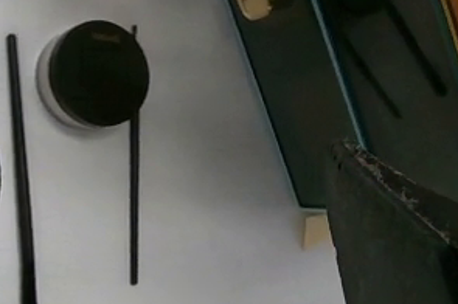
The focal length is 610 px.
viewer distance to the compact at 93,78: 0.346 meters.
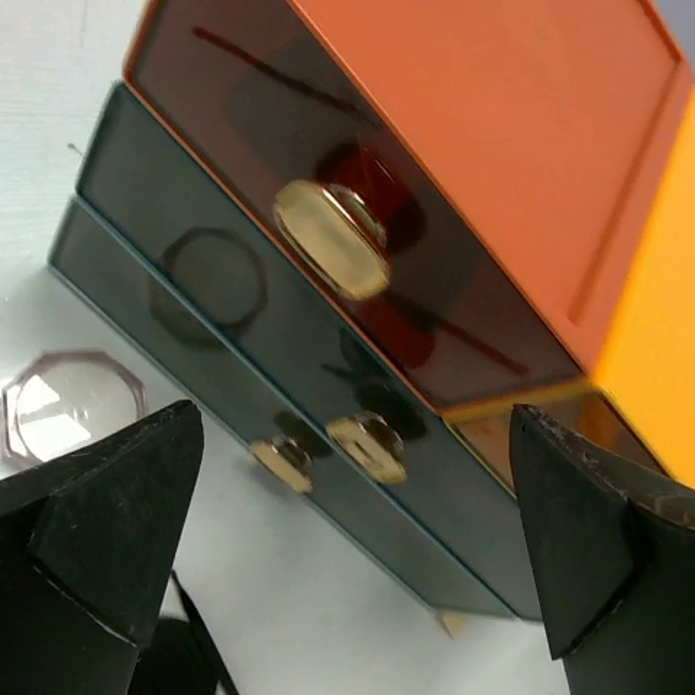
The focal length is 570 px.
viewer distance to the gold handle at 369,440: 0.243 meters.
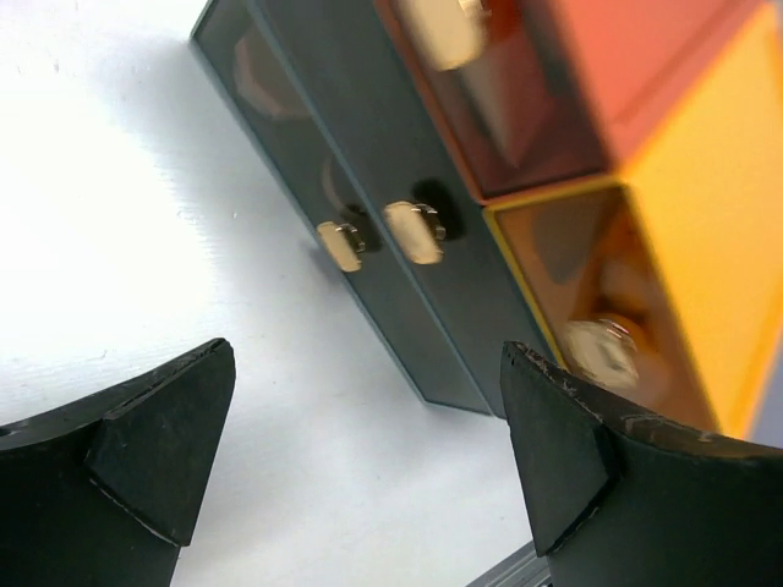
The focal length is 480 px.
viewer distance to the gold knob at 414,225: 0.253 meters.
